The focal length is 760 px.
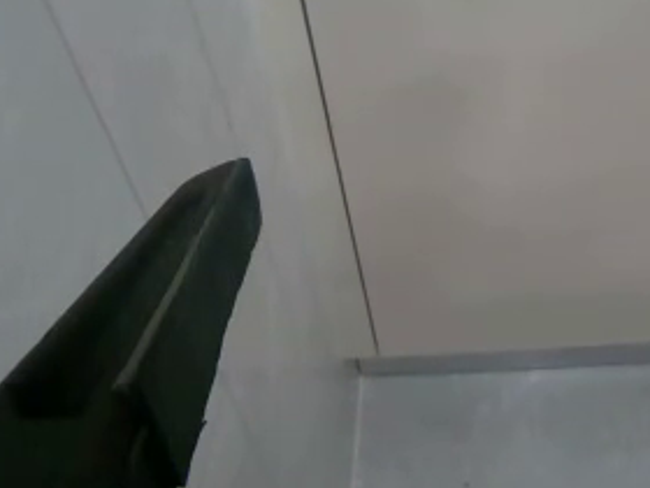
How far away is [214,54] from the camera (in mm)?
383

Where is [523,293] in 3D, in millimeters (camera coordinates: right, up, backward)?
(167, -42, -627)

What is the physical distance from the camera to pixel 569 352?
29.74 inches

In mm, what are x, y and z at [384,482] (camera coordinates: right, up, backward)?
(58, -224, -727)

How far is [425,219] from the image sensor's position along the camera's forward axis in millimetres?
569

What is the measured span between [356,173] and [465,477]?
1.124 feet

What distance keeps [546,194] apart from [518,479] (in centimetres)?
30.9

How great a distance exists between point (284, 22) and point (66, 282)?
26.0 centimetres

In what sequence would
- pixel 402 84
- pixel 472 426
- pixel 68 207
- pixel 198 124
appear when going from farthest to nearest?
pixel 472 426
pixel 402 84
pixel 198 124
pixel 68 207

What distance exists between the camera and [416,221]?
1.874 feet

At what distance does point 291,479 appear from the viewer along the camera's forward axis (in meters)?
0.517

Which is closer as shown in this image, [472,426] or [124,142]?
[124,142]

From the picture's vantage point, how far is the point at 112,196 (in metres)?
0.278

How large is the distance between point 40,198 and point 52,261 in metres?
0.019

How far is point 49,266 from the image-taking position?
0.242 metres

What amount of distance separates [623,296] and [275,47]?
0.362 metres

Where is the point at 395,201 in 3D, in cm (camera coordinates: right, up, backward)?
(5.3, 3.2, -55.8)

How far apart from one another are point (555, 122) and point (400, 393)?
0.386 m

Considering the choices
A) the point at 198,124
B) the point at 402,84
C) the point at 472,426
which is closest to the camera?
the point at 198,124

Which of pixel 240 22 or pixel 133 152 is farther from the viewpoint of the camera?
pixel 240 22

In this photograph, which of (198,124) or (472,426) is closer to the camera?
(198,124)

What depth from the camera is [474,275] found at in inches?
24.10

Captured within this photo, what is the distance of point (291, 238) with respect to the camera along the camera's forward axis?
0.542 m
